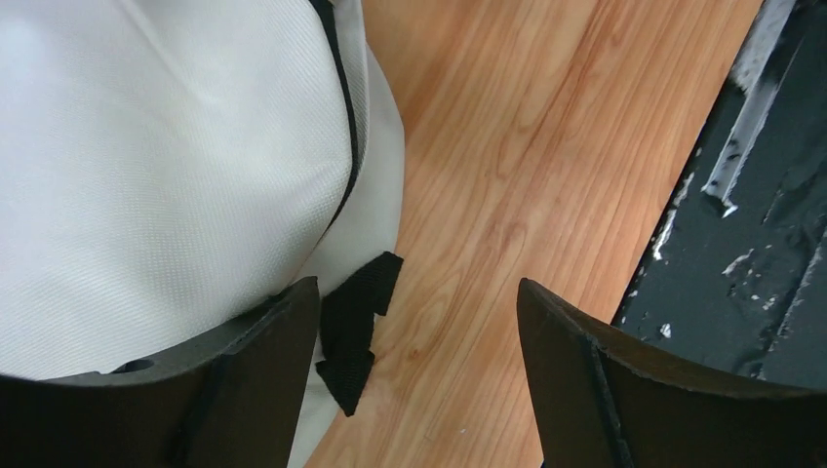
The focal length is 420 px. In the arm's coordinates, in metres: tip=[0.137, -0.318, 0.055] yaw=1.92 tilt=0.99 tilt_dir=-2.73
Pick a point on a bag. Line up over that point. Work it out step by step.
Bag: pixel (202, 146)
Spot straight below the gripper: (426, 285)
Offset right in the image ≈ -0.064 m
Offset up in the image ≈ 0.043 m
Image right, in the arm's axes = (cos(yaw), sin(yaw)) = (cos(1.92), sin(1.92)) = (-0.342, 0.940)
Image up, in the arm's axes = (-sin(yaw), cos(yaw)) = (-0.940, -0.342)
Move = offset right × image right + offset up × image up = -0.064 × (-0.342, 0.940) + 0.043 × (-0.940, -0.342) = (-0.019, -0.075) m
Target = tip + move = (0.137, -0.318) + (-0.019, -0.075) = (0.118, -0.393) m
Distance to move = √((-0.019)² + (-0.075)²) = 0.077 m
Lined up before moving (within 0.02 m)? 0.077 ≥ 0.02, so no
